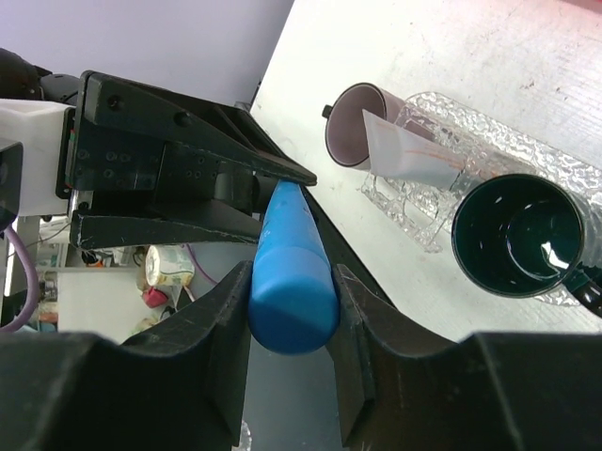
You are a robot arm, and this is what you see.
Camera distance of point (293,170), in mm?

Roughly 210mm from the viewpoint.

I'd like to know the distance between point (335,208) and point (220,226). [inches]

About 13in, straight-line.

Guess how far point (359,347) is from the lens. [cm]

8cm or so.

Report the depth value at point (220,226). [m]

Somewhere near 0.22m.

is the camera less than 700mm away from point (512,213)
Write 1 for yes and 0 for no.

1

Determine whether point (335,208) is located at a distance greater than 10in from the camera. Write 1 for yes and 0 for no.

1

